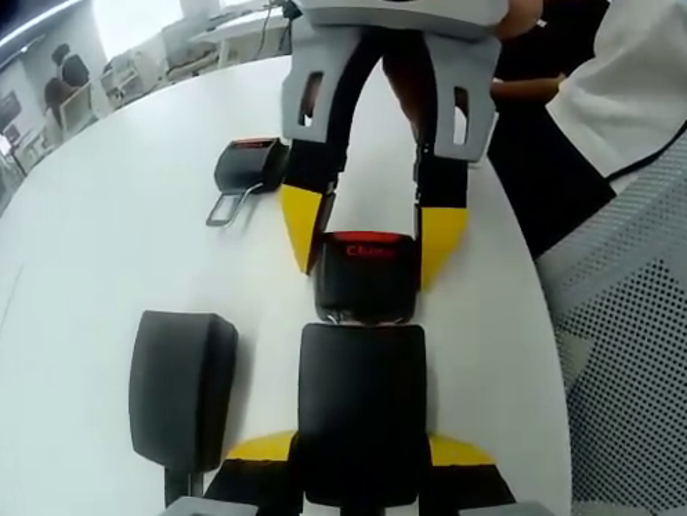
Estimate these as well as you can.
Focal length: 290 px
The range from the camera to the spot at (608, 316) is twelve centimetres.
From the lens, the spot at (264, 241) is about eighteen centimetres away.
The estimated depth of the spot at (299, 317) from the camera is fifteen centimetres.
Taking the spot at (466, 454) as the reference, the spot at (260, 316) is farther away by eight centimetres.
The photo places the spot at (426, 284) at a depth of fifteen centimetres.
